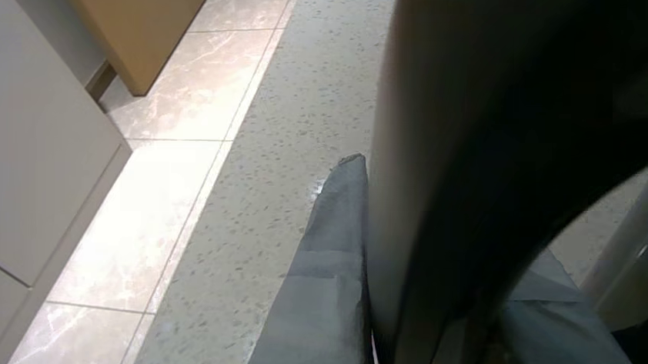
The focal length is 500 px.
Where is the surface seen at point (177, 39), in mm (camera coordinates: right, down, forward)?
(-593, -577, 2116)

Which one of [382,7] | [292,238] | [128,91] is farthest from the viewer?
[128,91]

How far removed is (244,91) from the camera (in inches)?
71.07

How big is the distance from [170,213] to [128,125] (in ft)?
1.623

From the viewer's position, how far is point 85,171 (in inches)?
60.10

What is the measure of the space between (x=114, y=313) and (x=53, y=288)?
0.226 m

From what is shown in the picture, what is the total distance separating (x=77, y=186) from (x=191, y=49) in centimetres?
81.3

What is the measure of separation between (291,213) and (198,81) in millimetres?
1710

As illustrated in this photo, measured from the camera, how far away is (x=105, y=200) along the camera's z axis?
1.590 m

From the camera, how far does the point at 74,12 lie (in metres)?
1.788

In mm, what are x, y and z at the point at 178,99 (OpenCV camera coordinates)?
(-523, -295, 1869)

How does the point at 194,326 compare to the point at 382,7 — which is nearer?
the point at 194,326

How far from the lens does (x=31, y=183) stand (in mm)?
1362

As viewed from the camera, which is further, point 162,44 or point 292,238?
point 162,44

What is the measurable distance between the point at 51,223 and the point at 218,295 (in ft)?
4.308

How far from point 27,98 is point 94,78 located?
557 mm

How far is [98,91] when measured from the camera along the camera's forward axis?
190.2 cm

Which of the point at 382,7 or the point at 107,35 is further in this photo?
the point at 107,35

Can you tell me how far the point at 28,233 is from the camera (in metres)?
1.347

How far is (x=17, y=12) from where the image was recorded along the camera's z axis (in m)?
1.336

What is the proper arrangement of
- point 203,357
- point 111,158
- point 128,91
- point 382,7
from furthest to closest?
point 128,91, point 111,158, point 382,7, point 203,357

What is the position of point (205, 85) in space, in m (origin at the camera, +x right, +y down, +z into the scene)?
(-0.433, -0.353, 1.893)

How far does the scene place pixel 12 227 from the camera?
1.307 metres
